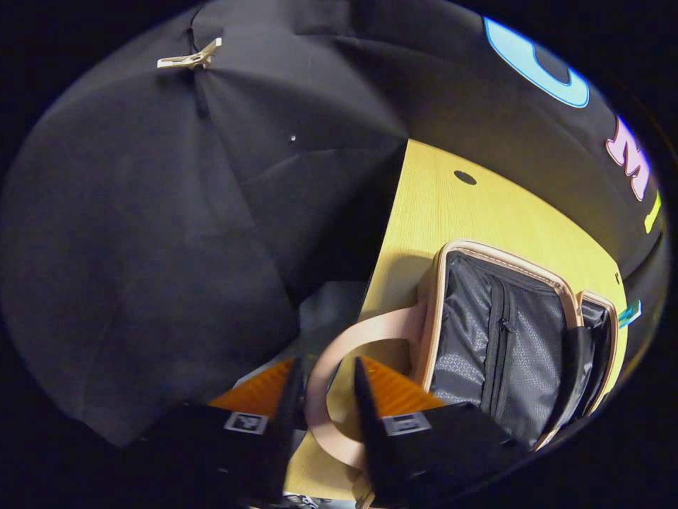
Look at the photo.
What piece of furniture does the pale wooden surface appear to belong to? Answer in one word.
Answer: Table
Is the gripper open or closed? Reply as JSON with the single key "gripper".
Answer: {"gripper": "open"}
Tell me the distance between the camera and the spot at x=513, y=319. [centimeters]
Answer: 15.6 centimetres from the camera.
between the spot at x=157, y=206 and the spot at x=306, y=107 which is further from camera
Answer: The spot at x=306, y=107 is the more distant one.
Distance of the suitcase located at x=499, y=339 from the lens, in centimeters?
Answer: 14.7 centimetres or so.
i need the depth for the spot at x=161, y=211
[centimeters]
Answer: It's about 25.6 centimetres away.
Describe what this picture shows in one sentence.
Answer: A gripper with orange and black fingers reaches toward an open black bag with pink trim and a pink handle on a light wooden surface, with black fabric and colourful letters behind it.
